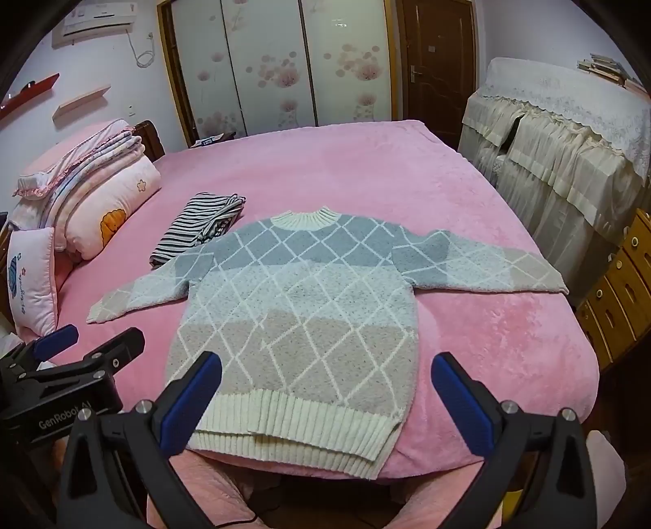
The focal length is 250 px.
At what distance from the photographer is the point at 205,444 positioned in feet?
0.922

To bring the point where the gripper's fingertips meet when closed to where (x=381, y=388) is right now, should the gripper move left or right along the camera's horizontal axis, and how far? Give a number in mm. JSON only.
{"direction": "right", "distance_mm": 73}

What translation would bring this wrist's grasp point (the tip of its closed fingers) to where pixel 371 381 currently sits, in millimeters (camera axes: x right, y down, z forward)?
(61, 103, 190)

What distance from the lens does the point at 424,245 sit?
1.559 feet

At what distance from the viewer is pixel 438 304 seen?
0.401m

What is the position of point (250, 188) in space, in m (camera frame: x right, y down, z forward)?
(-0.275, -0.331, 0.820)

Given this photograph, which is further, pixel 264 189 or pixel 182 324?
pixel 264 189

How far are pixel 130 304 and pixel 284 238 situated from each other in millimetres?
417

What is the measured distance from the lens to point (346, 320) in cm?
39.5

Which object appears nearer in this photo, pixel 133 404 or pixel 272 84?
pixel 133 404

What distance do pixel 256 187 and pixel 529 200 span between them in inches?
49.98

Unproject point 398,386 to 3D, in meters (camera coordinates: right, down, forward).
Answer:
(0.098, 0.144, 0.307)

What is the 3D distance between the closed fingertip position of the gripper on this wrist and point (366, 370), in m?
0.228

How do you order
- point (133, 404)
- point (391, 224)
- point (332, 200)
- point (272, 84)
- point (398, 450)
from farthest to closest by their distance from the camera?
point (272, 84) > point (332, 200) > point (391, 224) > point (133, 404) > point (398, 450)

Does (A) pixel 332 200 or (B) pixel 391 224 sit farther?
(A) pixel 332 200

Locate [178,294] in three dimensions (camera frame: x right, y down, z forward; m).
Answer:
(-0.319, 0.029, 0.470)

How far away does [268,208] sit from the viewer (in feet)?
2.247

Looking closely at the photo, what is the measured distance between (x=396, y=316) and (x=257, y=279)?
27.2 centimetres

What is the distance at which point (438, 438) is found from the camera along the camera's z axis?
266mm

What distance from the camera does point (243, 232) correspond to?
0.584 meters

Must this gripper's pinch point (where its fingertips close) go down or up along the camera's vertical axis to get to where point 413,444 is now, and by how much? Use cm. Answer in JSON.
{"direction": "down", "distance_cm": 18.6}

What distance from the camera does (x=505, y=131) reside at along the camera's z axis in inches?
38.45

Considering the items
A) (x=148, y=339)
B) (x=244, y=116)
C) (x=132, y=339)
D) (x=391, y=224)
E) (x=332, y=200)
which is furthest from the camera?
(x=244, y=116)

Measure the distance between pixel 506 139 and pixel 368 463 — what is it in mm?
1655

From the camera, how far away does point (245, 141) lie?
1420 mm

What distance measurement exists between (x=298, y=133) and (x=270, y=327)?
139.2 centimetres

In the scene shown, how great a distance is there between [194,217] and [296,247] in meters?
0.378
